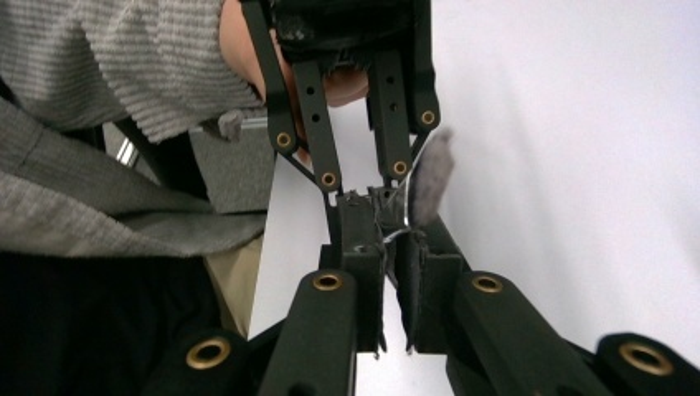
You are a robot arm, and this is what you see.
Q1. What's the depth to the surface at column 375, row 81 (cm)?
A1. 14.3 centimetres

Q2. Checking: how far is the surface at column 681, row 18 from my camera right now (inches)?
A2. 14.0 inches

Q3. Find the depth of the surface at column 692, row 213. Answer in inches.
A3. 9.6 inches

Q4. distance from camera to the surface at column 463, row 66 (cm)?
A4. 35.8 centimetres

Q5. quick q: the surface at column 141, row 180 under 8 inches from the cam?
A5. no

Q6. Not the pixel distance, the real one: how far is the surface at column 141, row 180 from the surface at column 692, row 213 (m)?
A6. 0.469 metres

